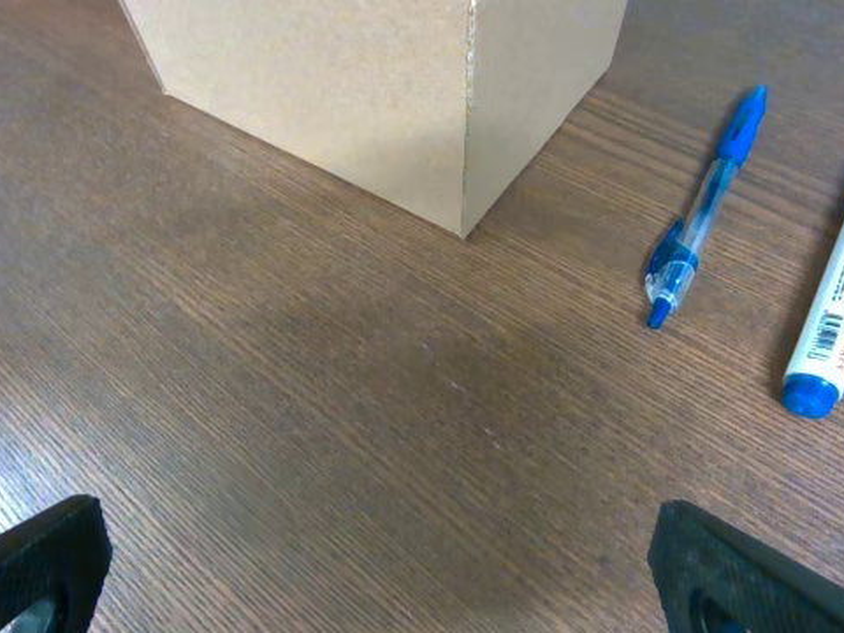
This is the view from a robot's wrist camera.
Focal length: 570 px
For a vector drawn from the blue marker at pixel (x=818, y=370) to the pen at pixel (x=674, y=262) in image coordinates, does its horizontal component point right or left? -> left
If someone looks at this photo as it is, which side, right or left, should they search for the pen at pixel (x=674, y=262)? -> right
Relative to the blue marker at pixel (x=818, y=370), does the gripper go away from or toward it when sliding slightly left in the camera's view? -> away from
